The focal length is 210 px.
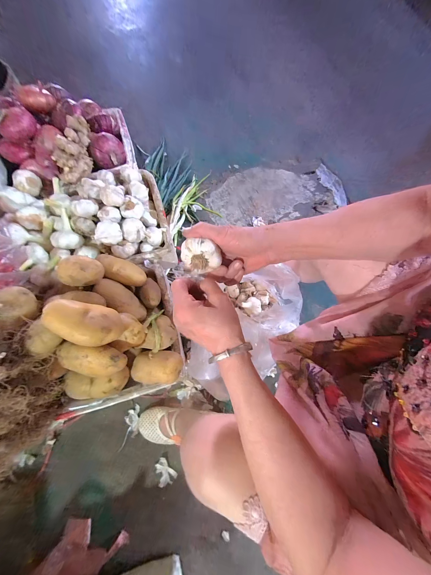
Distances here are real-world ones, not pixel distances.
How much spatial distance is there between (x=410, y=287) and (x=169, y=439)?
0.700 m

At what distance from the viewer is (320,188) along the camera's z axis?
930mm

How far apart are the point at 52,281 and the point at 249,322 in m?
0.544

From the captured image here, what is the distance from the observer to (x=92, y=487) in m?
0.622

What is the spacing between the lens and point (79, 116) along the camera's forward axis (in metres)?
0.568

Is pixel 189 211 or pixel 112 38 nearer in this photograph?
pixel 189 211

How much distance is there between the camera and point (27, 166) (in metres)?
0.585

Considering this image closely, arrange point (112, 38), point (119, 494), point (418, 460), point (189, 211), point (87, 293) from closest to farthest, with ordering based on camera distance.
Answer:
point (418, 460) → point (87, 293) → point (119, 494) → point (189, 211) → point (112, 38)

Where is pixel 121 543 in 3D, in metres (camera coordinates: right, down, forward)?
(-0.261, 0.707, 0.572)

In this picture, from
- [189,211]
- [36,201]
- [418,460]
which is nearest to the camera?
[418,460]

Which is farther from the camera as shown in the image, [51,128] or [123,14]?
[123,14]

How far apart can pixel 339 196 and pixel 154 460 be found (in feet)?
4.033

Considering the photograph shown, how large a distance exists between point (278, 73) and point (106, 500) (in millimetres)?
1749

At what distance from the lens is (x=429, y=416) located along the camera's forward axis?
181 millimetres

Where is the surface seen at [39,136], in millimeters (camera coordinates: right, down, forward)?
(-482, -412, 565)

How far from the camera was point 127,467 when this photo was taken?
62.1cm

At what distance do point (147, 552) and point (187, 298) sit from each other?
784mm

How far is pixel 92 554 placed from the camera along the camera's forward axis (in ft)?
1.866

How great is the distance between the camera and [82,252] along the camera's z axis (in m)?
0.536

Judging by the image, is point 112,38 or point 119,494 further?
point 112,38

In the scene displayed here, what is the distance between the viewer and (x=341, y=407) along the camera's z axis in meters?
0.320

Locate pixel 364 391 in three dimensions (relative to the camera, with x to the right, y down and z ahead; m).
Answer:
(0.235, 0.164, 0.326)

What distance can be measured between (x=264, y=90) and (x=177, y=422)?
59.17 inches
